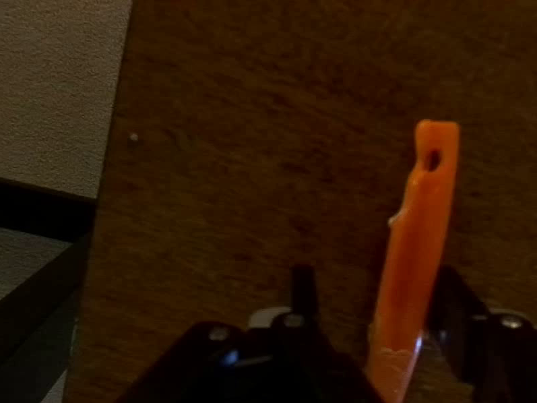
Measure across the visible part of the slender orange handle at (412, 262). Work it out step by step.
Physical span ~ 1.7 cm
Opposite edges: (385, 258), (438, 267)
Span in the image = sqrt((438 - 385)**2 + (267 - 258)**2) = 54 px
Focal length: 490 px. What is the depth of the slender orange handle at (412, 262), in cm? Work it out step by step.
Depth = focal length * physical span / span in the image = 490 * 1.7 / 54 = 15.4 cm
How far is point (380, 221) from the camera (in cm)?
16.7
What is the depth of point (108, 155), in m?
0.158
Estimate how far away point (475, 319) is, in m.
0.132
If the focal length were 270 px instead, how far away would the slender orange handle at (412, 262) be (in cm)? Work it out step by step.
Depth = focal length * physical span / span in the image = 270 * 1.7 / 54 = 8.5 cm
